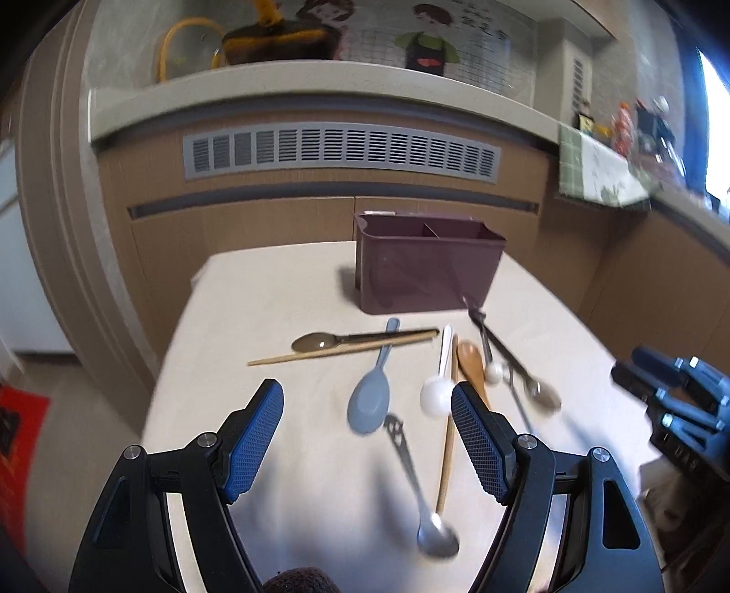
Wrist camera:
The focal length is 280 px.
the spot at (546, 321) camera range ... 362 mm
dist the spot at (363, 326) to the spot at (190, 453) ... 272 mm
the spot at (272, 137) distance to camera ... 375 mm
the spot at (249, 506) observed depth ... 155 mm
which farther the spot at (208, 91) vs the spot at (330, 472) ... the spot at (208, 91)
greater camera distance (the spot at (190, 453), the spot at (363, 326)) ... the spot at (363, 326)
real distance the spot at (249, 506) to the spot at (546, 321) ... 432 mm
